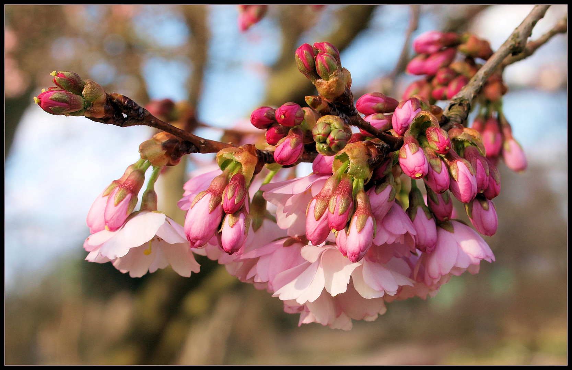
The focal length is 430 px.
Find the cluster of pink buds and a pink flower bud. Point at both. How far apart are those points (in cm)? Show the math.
Cluster of pink buds: at (223, 204), depth ~ 14.0 cm
Pink flower bud: at (360, 229), depth ~ 12.7 cm
Difference across the image ~ 4.3 cm
Depth difference = 14.0 - 12.7 = 1.3 cm
Straight-line distance = sqrt(difference across the image**2 + depth difference**2) = sqrt(4.3**2 + 1.3**2) = 4.5 cm
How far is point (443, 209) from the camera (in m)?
0.153
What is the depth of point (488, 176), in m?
0.138
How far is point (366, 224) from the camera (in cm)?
12.7
